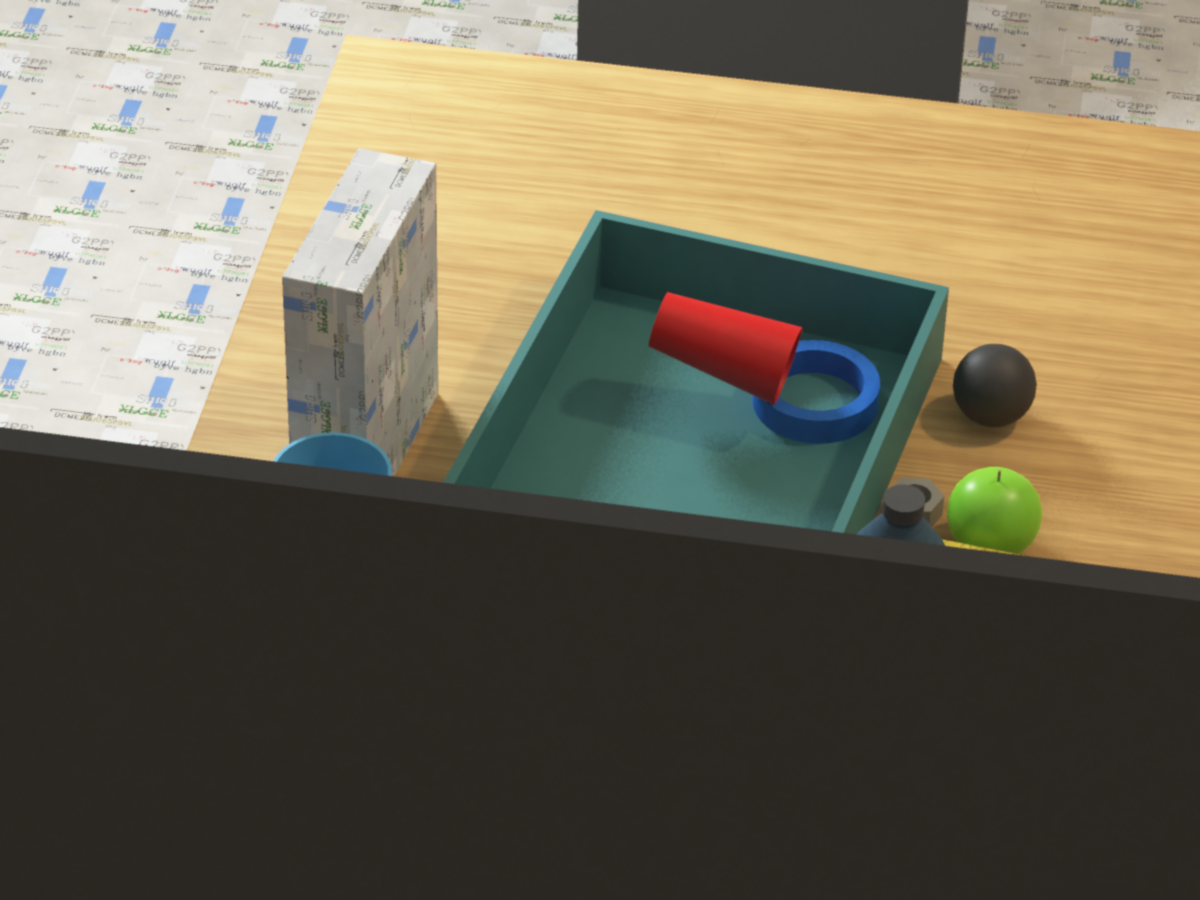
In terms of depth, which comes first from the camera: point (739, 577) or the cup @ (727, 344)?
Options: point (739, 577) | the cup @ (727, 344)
point (739, 577)
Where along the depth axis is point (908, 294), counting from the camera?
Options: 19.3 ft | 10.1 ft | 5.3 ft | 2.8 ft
10.1 ft
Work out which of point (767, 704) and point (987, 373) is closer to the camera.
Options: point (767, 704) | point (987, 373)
point (767, 704)
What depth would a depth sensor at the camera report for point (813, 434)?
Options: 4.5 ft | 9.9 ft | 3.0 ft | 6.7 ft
9.9 ft
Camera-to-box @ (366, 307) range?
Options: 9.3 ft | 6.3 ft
9.3 ft
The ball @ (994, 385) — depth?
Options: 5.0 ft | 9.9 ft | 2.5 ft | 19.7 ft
9.9 ft
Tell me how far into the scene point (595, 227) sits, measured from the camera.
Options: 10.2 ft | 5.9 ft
10.2 ft
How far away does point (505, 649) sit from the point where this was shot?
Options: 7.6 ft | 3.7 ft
7.6 ft
